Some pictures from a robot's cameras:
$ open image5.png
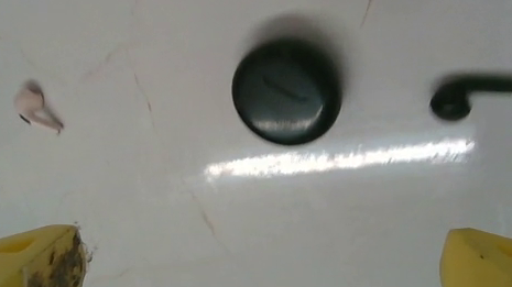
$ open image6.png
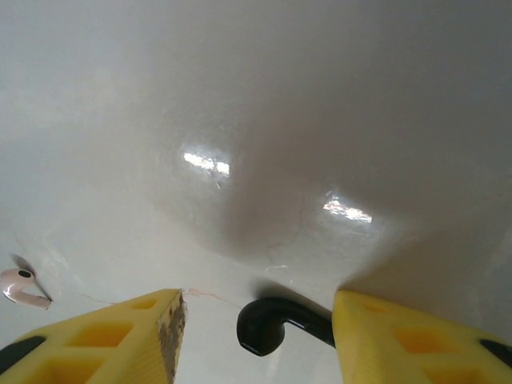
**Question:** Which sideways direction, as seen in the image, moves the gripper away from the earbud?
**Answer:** Right

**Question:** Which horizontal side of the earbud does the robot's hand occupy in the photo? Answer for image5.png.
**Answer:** Right

